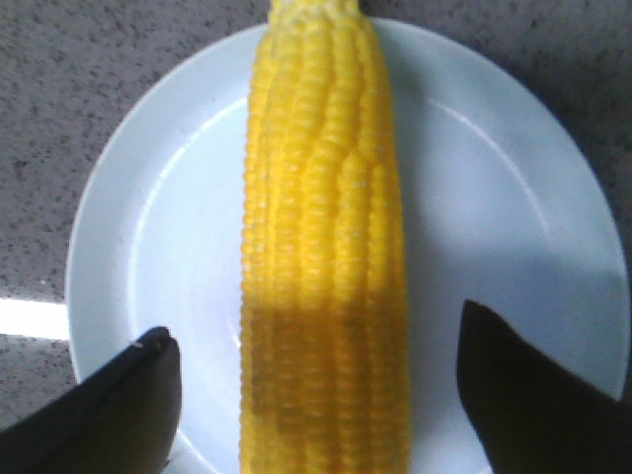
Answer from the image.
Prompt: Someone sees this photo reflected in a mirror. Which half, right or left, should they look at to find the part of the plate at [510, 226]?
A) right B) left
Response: B)

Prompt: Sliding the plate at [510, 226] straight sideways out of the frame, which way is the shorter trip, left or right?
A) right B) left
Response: A)

